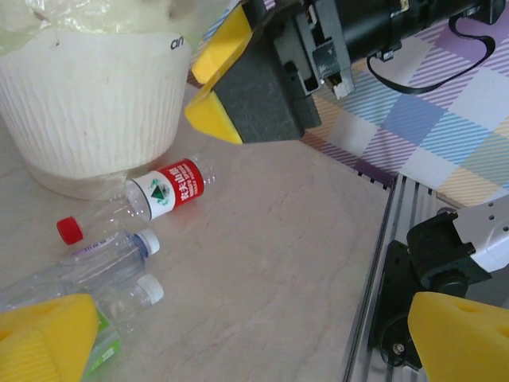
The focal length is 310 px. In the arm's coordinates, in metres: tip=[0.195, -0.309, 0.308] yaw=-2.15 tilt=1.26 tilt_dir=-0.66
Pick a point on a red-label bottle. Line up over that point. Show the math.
Red-label bottle: at (163, 191)
Spot straight below the gripper: below the picture
Gap right in the picture ≈ -0.063 m
Gap up in the picture ≈ 0.260 m
Picture right, in the arm's axes = (cos(yaw), sin(yaw)) = (cos(-2.15), sin(-2.15)) = (-0.547, -0.837)
Picture up, in the arm's axes = (-sin(yaw), cos(yaw)) = (0.837, -0.547)
Move = gap right × picture right + gap up × picture up = -0.063 × (-0.547, -0.837) + 0.260 × (0.837, -0.547) = (0.252, -0.089) m
Target = tip + move = (0.195, -0.309) + (0.252, -0.089) = (0.447, -0.398) m
Length of the move = √(0.252² + (-0.089)²) = 0.267 m
Already lined up (within 0.02 m)? 0.267 ≥ 0.02, so no
